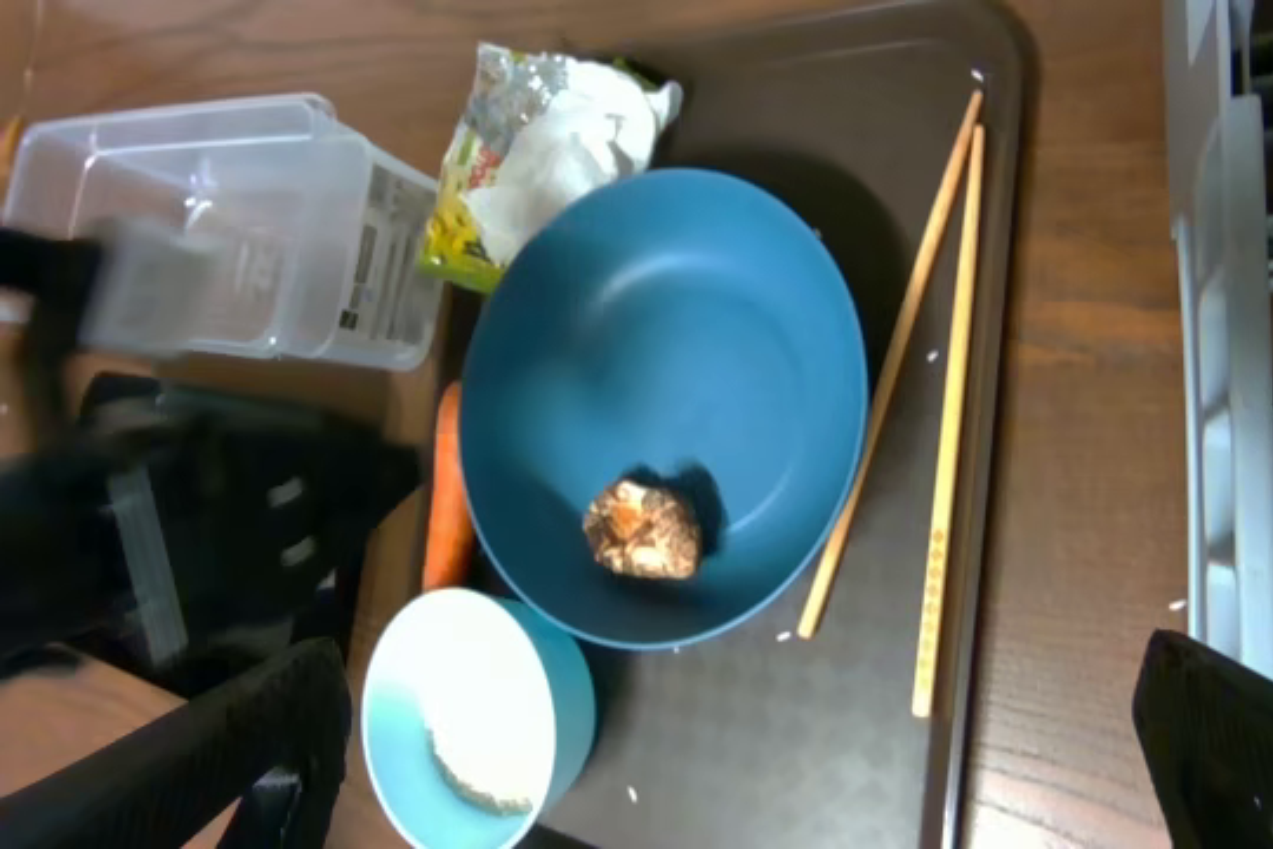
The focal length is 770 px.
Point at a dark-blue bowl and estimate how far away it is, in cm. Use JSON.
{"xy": [668, 352], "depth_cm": 37.2}
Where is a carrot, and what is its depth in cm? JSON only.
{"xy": [449, 545], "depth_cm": 39.8}
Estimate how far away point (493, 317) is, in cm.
36.5
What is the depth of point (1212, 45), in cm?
20.9
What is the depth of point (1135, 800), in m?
0.270
